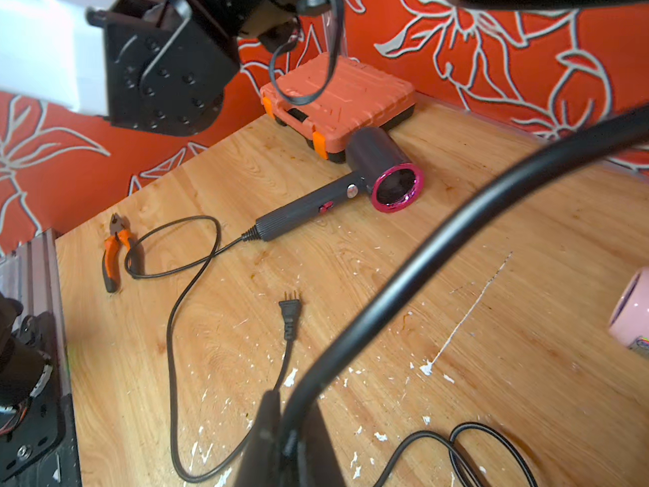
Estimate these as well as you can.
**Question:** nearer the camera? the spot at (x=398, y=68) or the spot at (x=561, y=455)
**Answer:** The spot at (x=561, y=455)

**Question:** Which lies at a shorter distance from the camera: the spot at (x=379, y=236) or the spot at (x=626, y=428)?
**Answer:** The spot at (x=626, y=428)

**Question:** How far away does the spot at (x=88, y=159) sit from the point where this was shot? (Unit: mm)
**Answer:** 589 millimeters

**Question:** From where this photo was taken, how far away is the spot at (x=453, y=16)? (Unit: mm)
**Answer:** 555 millimeters

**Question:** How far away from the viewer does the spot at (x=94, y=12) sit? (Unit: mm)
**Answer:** 159 millimeters

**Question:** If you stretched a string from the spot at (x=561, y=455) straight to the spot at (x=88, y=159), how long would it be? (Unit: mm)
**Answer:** 768 millimeters

